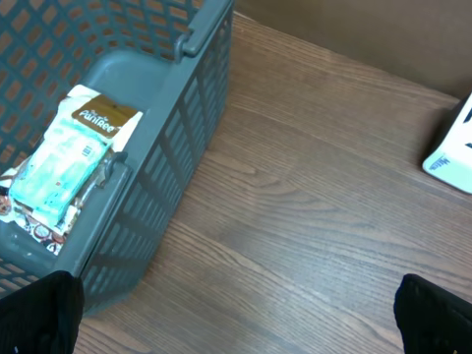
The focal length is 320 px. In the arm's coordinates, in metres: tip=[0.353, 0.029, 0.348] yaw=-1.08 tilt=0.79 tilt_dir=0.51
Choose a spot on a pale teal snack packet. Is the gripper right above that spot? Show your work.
Pale teal snack packet: at (64, 161)
Where the gripper would land: (234, 290)
Error right in the image ≈ -0.220 m
Error up in the image ≈ 0.154 m
Image right, in the arm's axes = (cos(yaw), sin(yaw)) = (cos(-1.08), sin(-1.08)) = (0.471, -0.882)
Image up, in the arm's axes = (-sin(yaw), cos(yaw)) = (0.882, 0.471)
Move = error right × image right + error up × image up = -0.220 × (0.471, -0.882) + 0.154 × (0.882, 0.471) = (0.032, 0.267) m
New position = tip + move = (0.353, 0.029) + (0.032, 0.267) = (0.385, 0.296) m
Distance to move = √(0.032² + 0.267²) = 0.269 m
Lined up (within 0.02 m)? 0.269 ≥ 0.02, so no
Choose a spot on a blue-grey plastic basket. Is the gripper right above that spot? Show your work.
Blue-grey plastic basket: at (162, 177)
Where the gripper would land: (234, 290)
Error right in the image ≈ -0.070 m
Error up in the image ≈ 0.103 m
Image right, in the arm's axes = (cos(yaw), sin(yaw)) = (cos(-1.08), sin(-1.08)) = (0.471, -0.882)
Image up, in the arm's axes = (-sin(yaw), cos(yaw)) = (0.882, 0.471)
Move = error right × image right + error up × image up = -0.070 × (0.471, -0.882) + 0.103 × (0.882, 0.471) = (0.058, 0.110) m
New position = tip + move = (0.353, 0.029) + (0.058, 0.110) = (0.411, 0.139) m
Distance to move = √(0.058² + 0.110²) = 0.124 m
Lined up (within 0.02 m)? 0.124 ≥ 0.02, so no
